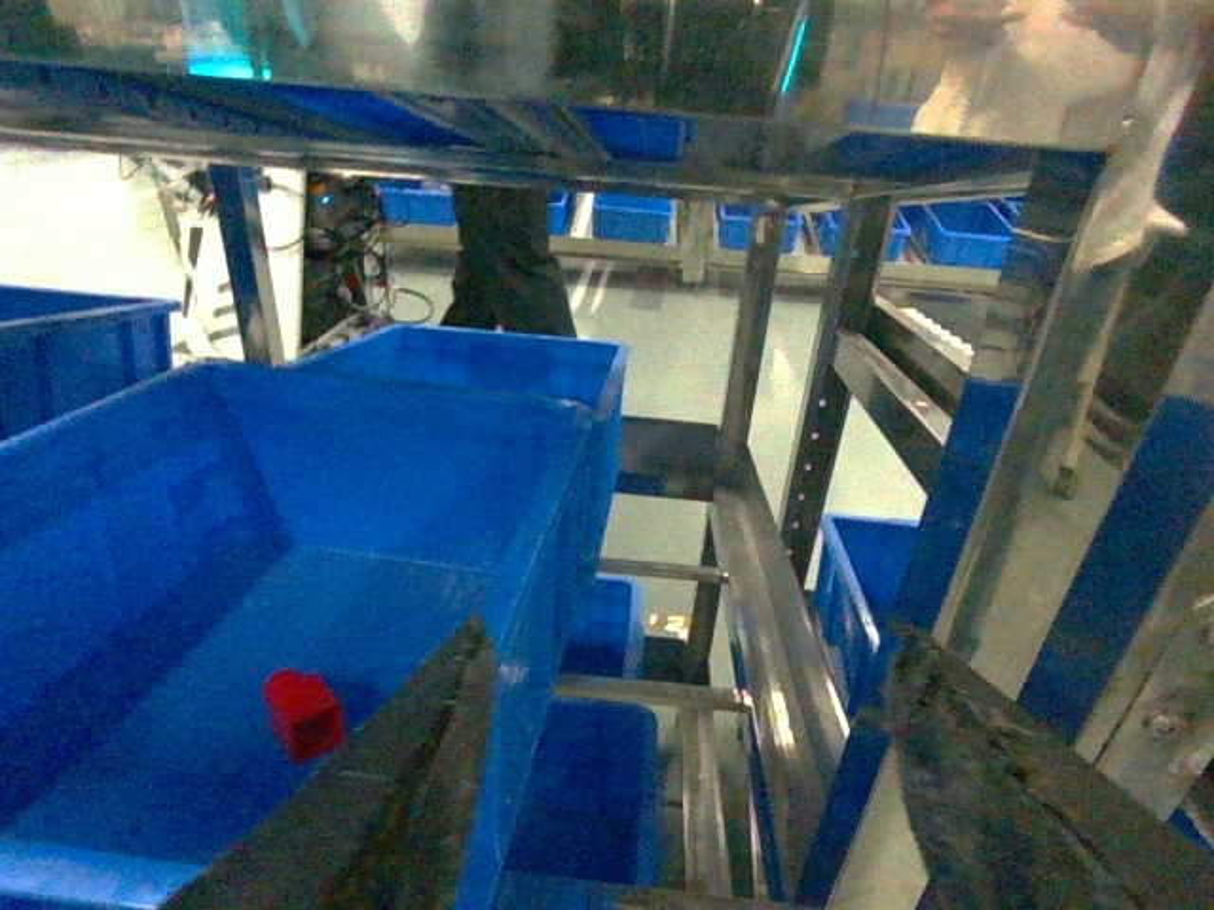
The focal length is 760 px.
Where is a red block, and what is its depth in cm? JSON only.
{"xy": [306, 709], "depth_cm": 44.9}
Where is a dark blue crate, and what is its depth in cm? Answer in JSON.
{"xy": [858, 615], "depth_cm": 100.9}
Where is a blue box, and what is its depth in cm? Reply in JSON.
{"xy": [73, 349], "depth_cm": 89.5}
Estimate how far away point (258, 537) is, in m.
0.663
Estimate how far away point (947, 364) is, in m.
0.692
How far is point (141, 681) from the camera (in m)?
0.501
